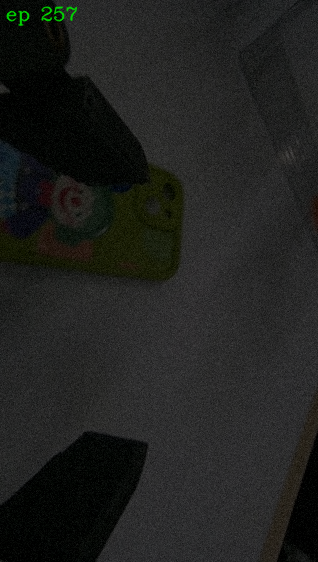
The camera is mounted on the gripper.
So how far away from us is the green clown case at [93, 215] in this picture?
That's 16.1 cm.
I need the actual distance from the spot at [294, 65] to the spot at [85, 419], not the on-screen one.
Close to 43.2 cm.
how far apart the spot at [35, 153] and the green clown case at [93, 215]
About 9.1 cm.
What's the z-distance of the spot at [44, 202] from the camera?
It's about 14.4 cm away.
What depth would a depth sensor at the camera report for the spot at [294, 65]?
About 34.1 cm.
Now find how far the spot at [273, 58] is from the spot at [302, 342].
Estimated: 31.7 cm.
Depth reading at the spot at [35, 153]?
Somewhere near 7.1 cm.
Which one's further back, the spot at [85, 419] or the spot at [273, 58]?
The spot at [273, 58], it's more distant.
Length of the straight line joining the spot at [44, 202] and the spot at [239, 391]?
approx 22.1 cm
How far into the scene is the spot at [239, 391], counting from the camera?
25.7 cm from the camera.
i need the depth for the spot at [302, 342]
Its depth is about 33.3 cm.
